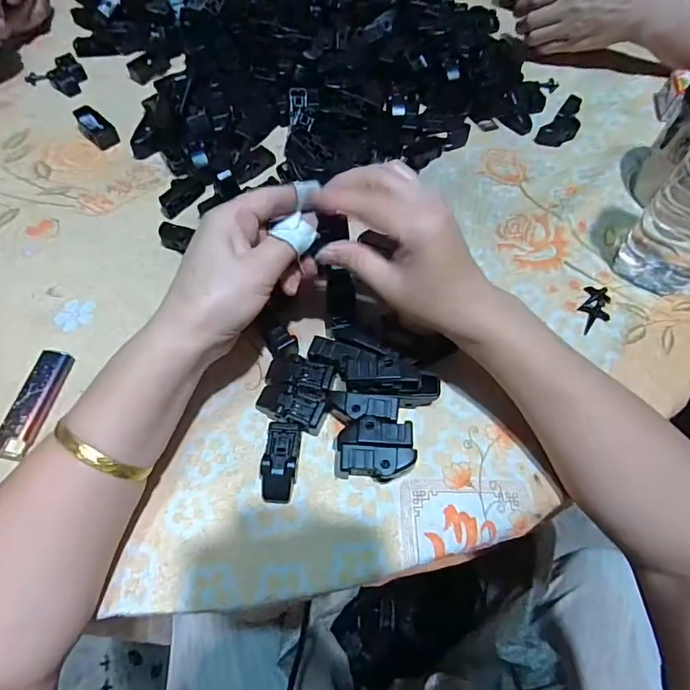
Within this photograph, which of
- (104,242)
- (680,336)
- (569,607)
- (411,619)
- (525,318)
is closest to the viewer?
(525,318)

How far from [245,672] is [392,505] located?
1.010 feet

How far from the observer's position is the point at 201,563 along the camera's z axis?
28.5 cm

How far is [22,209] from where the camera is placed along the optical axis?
0.44 metres

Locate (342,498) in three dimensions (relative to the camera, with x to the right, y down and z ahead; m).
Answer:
(-0.002, 0.099, 0.307)

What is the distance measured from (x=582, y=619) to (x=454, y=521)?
0.34 meters

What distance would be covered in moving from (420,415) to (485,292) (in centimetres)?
10.0

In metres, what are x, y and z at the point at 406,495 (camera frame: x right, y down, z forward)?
(0.040, 0.097, 0.307)

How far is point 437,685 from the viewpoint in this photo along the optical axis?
1.651 ft

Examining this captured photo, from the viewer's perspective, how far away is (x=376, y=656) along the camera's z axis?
2.562ft

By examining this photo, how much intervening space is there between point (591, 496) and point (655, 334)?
6.45 inches

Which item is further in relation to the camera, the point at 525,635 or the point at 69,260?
the point at 525,635

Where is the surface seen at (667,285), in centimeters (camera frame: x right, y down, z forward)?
(27.1, -5.0, 39.7)

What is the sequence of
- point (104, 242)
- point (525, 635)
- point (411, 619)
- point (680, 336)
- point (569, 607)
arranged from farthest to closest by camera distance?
point (411, 619) > point (569, 607) > point (525, 635) > point (104, 242) > point (680, 336)

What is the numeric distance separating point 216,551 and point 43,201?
363 millimetres

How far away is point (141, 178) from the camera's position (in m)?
0.46

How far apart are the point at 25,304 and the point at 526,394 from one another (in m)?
0.39

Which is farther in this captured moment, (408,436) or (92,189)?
(92,189)

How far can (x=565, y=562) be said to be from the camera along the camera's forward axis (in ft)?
1.92

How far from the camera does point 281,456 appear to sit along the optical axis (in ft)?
1.00

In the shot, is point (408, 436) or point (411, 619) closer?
point (408, 436)

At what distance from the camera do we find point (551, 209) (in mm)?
444

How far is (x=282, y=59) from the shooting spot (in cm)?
49.6
